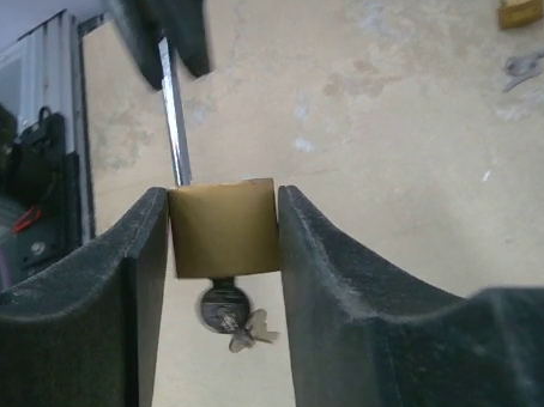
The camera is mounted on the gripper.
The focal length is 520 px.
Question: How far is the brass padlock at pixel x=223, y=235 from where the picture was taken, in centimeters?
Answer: 14.1 centimetres.

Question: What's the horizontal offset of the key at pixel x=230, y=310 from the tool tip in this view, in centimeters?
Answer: 0.2 centimetres to the right.

